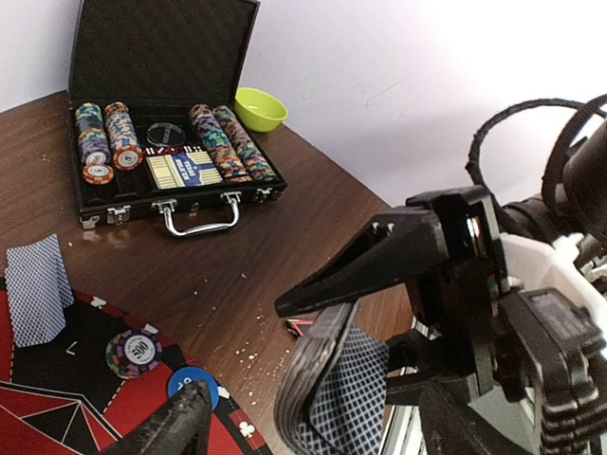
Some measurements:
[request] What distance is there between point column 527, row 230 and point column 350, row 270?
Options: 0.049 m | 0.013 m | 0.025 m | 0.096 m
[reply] 0.096 m
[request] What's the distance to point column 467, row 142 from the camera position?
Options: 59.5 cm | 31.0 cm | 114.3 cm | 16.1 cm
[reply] 59.5 cm
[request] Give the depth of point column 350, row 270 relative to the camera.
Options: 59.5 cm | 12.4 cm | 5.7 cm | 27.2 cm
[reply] 12.4 cm
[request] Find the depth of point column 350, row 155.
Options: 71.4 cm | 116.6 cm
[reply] 71.4 cm
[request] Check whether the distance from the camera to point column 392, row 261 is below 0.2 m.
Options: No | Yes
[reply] Yes
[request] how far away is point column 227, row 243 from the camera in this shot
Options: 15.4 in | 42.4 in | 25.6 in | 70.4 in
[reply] 15.4 in
